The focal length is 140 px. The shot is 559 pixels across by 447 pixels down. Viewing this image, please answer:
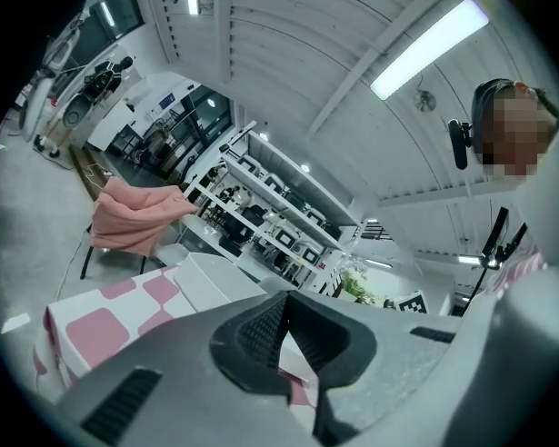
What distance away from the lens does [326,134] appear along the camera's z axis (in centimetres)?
203.5

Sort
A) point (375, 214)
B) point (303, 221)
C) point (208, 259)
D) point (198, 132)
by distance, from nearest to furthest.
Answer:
1. point (208, 259)
2. point (303, 221)
3. point (375, 214)
4. point (198, 132)

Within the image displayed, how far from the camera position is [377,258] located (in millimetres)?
4692

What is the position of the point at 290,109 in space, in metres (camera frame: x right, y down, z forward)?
(0.170, -1.978, 1.973)

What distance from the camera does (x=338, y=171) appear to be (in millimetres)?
2359

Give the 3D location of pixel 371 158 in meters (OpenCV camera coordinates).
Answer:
(1.494, -1.077, 1.865)

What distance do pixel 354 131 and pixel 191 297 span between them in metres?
2.477

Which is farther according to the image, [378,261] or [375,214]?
[378,261]

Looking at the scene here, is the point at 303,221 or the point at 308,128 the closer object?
the point at 303,221

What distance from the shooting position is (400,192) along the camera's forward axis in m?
1.937

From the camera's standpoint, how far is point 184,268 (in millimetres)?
308

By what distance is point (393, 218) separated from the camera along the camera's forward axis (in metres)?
2.553

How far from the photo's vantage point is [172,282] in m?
0.294

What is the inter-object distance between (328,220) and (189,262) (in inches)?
90.05

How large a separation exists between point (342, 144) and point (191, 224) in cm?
251.3

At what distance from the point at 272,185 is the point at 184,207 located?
40.07 inches

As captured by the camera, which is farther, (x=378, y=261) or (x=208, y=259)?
(x=378, y=261)

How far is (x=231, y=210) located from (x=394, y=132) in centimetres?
224.6

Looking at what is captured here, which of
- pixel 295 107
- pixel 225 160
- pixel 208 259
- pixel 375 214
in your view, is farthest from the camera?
pixel 375 214

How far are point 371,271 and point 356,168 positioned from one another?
4531 millimetres

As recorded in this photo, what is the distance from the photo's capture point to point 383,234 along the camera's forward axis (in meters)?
4.348

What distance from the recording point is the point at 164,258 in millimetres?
1232

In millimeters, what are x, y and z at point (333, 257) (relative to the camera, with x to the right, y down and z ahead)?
(815, 522, 1968)
